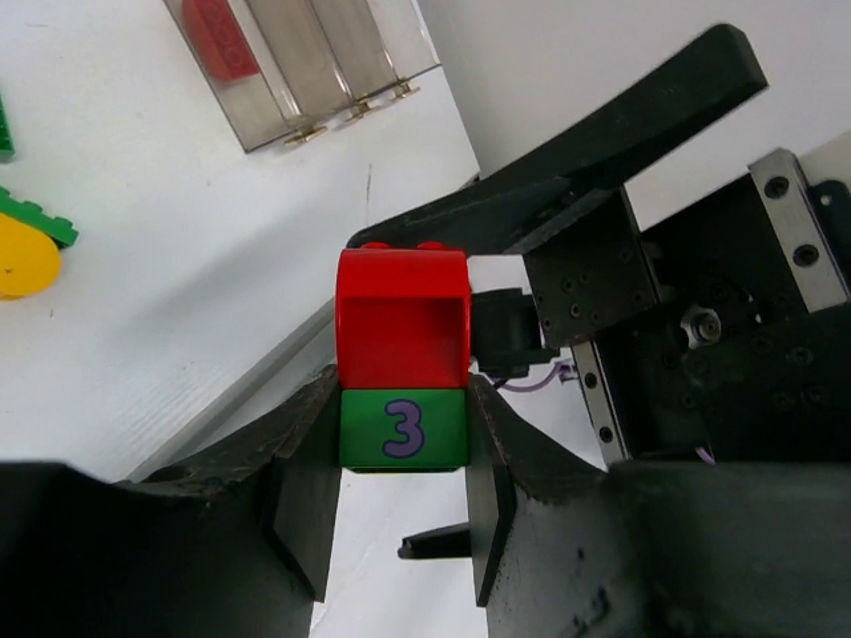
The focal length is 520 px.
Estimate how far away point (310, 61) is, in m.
0.475
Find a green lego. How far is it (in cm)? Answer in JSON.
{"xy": [28, 213], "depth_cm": 27.8}
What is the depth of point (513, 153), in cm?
74.4
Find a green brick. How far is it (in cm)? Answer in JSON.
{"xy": [394, 431], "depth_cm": 13.1}
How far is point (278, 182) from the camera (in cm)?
45.0
